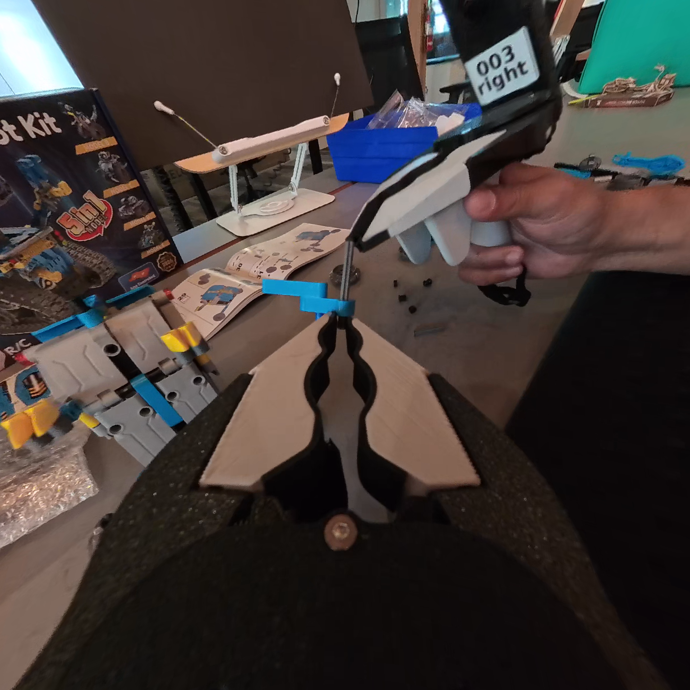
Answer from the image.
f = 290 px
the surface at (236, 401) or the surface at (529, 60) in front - The surface at (236, 401).
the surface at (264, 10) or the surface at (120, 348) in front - The surface at (120, 348).
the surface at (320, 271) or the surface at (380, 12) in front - The surface at (320, 271).
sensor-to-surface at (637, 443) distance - 16 cm.
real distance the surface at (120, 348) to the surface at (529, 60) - 29 cm.
